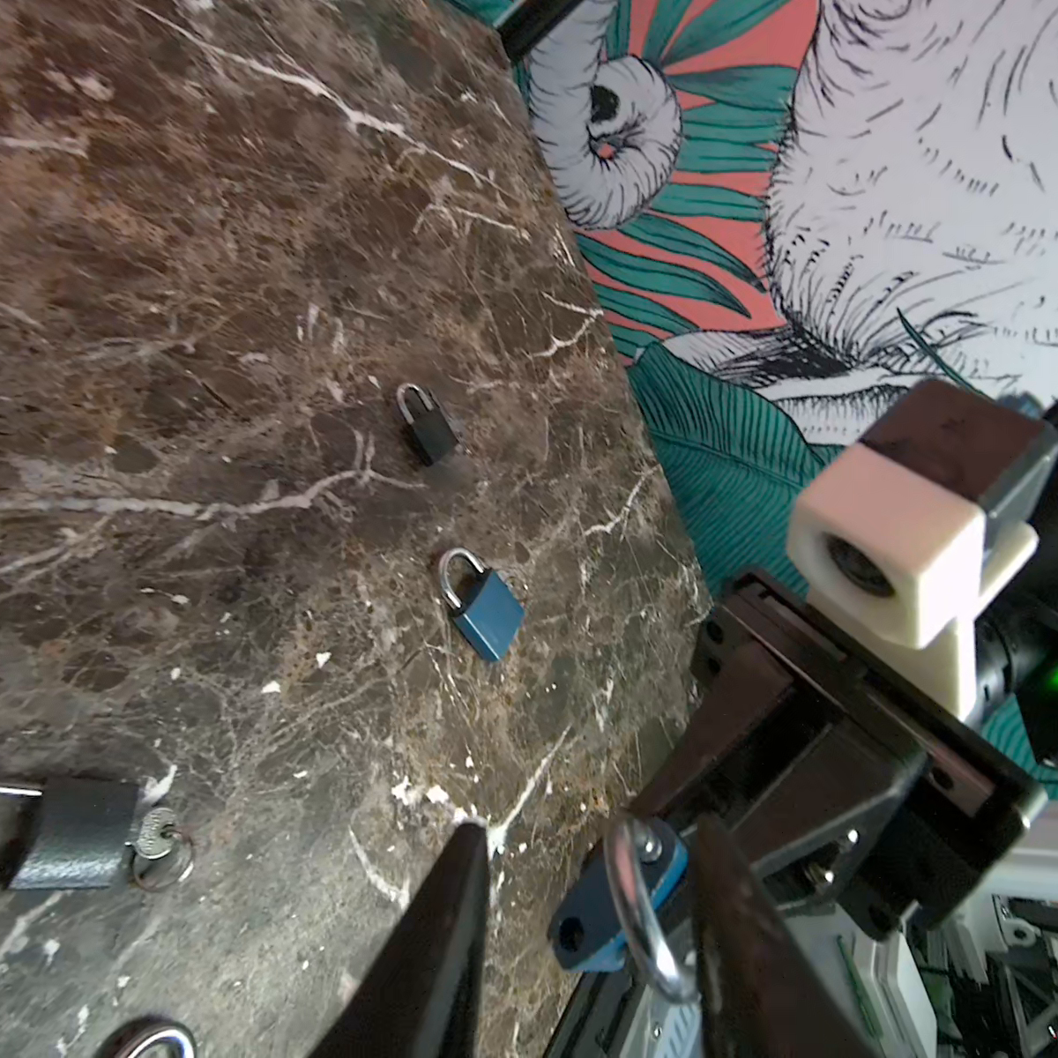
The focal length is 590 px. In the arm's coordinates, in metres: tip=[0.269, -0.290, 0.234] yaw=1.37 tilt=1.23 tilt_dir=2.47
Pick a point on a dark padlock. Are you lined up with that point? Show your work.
Dark padlock: pixel (431, 431)
Going straight down, the gripper lands at: (97, 871)
Error right in the image ≈ 0.103 m
Error up in the image ≈ 0.234 m
Image right, in the arm's axes = (cos(yaw), sin(yaw)) = (cos(1.37), sin(1.37)) = (0.199, 0.980)
Image up, in the arm's axes = (-sin(yaw), cos(yaw)) = (-0.980, 0.199)
Move = error right × image right + error up × image up = 0.103 × (0.199, 0.980) + 0.234 × (-0.980, 0.199) = (-0.209, 0.148) m
Target = tip + move = (0.269, -0.290) + (-0.209, 0.148) = (0.060, -0.142) m
Length of the move = √((-0.209)² + 0.148²) = 0.256 m
Lined up (within 0.02 m)? 0.256 ≥ 0.02, so no
